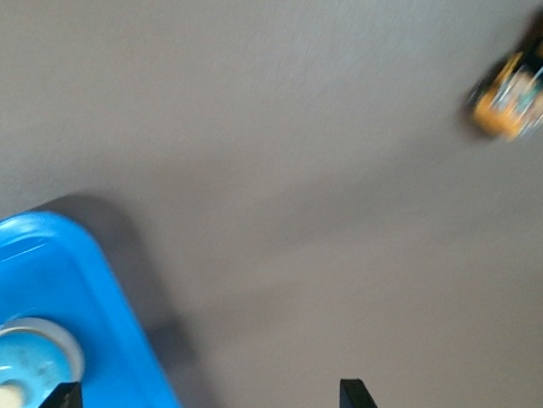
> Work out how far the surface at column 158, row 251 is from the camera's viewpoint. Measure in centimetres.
27.4 cm.
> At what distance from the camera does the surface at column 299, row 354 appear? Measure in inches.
11.9 in.
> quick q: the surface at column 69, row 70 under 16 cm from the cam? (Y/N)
N.
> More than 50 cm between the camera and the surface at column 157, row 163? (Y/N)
N.
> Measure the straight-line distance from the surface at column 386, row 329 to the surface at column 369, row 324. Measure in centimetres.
1.3 cm.
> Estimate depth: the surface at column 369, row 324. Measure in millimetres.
304 mm.
